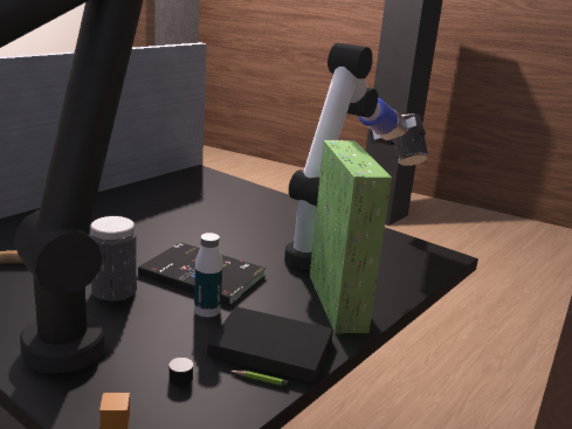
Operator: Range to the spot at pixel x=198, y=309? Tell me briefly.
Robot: The camera is 41.6 in from the spot at pixel x=198, y=309.
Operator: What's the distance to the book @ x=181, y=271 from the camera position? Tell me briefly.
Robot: It's roughly 45.9 in from the lens.
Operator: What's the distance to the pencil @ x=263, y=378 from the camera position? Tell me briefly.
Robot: About 35.6 in.
